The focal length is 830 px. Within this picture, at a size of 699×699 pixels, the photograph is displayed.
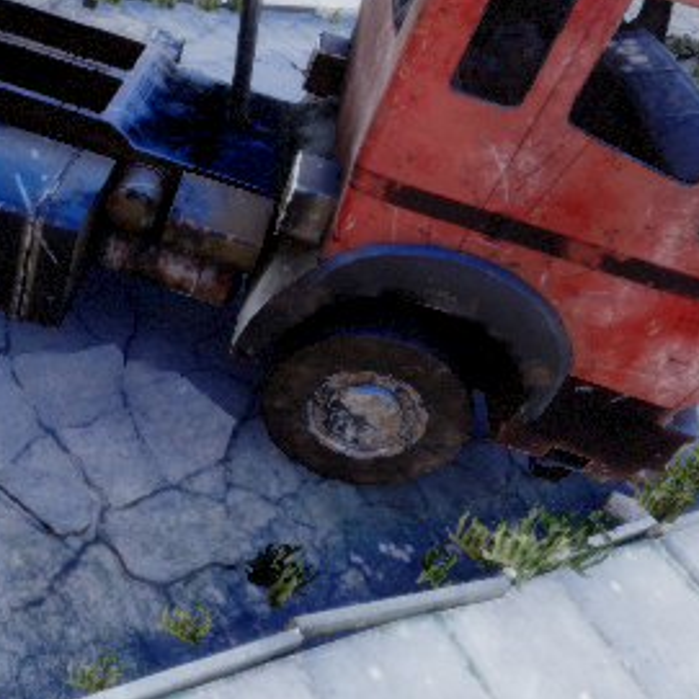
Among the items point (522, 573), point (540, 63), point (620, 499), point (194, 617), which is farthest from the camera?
point (620, 499)

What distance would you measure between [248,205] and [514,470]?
2899mm

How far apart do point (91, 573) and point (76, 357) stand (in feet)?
5.28

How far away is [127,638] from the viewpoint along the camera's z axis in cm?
433

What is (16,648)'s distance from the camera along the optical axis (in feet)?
13.2

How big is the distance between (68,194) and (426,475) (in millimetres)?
3198

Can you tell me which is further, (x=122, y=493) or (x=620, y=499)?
(x=620, y=499)

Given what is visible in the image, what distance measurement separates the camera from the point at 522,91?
13.6 ft

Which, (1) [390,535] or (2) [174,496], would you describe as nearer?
(2) [174,496]

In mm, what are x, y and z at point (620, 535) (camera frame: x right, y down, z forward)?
(1719, 1208, 6227)

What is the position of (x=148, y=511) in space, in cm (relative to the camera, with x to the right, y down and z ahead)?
(-123, 97, 493)

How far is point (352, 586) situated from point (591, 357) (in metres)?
1.90

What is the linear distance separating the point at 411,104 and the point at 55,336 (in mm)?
3121

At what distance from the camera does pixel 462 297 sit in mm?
4507

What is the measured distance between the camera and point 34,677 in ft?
13.0

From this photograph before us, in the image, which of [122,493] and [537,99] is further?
[122,493]

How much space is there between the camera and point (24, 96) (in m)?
4.61

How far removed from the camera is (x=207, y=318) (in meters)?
6.42

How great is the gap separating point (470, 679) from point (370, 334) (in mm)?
1997

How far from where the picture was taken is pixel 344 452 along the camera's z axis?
216 inches

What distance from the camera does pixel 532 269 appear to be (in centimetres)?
446

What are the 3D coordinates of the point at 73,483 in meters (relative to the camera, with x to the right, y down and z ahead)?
(-1.67, 0.81, 4.82)

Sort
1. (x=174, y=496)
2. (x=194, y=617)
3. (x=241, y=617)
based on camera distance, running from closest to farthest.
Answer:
(x=194, y=617) → (x=241, y=617) → (x=174, y=496)
